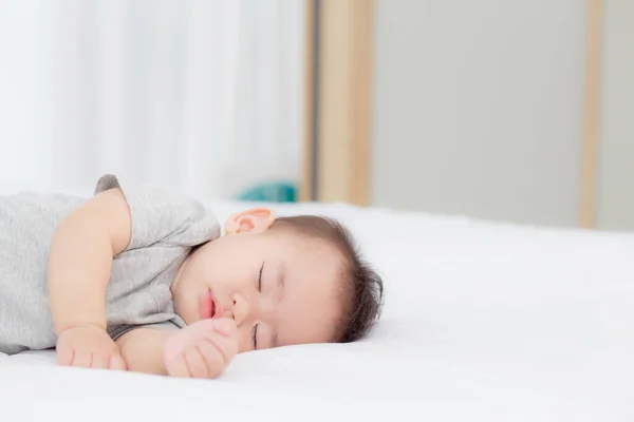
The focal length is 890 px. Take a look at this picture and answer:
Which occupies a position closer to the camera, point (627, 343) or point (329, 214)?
point (627, 343)

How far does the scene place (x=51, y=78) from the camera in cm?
300

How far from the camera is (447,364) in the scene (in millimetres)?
971

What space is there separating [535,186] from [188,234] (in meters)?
2.52

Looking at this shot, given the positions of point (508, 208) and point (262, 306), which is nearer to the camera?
point (262, 306)

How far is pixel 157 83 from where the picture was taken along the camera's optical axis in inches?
126

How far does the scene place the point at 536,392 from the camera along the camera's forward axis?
0.85m

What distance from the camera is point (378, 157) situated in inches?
141

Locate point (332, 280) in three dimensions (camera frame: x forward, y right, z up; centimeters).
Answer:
(116, 2, -9)

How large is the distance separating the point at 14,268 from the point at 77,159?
2.01 m

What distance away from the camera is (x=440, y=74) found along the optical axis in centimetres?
354

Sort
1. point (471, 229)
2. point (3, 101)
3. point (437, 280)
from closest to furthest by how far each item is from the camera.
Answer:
point (437, 280)
point (471, 229)
point (3, 101)

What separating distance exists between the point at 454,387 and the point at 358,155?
273cm

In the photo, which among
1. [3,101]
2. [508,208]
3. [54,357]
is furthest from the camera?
[508,208]

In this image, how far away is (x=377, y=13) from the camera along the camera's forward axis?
355 centimetres

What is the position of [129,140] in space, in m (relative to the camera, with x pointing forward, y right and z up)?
(3.19, -0.67, 0.25)

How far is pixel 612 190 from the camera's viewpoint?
3.33 m

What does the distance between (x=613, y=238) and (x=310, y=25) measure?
6.90 ft

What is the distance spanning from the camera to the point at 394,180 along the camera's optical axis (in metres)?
3.58

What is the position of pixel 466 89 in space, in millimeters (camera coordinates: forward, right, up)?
(3529, 590, 481)

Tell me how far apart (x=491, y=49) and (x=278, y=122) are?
0.89 metres

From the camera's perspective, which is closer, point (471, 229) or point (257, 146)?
point (471, 229)

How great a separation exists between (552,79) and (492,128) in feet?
0.96
